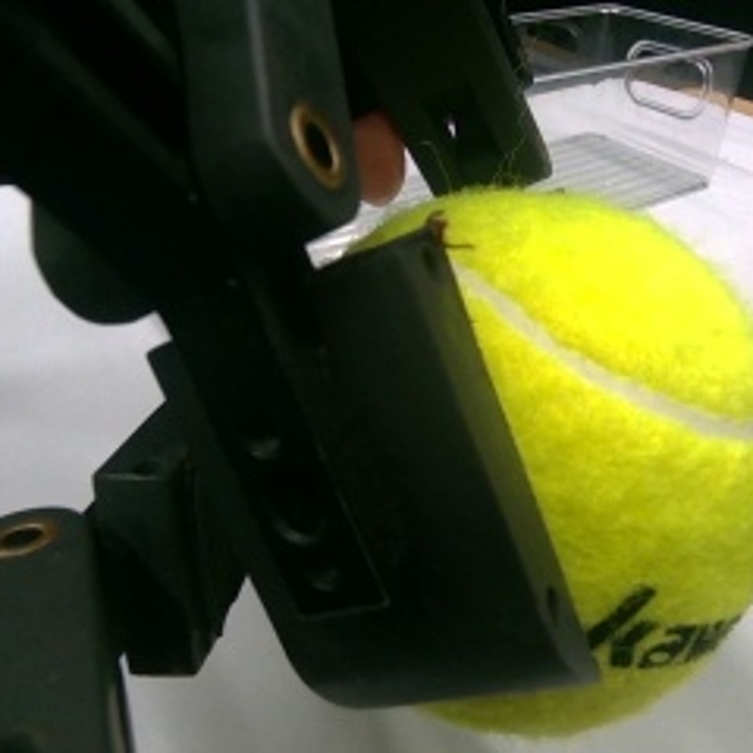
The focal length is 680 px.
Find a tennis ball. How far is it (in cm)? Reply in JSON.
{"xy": [635, 381], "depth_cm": 5.3}
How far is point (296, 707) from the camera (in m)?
0.142
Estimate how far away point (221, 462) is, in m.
0.047
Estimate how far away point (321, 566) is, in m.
0.050
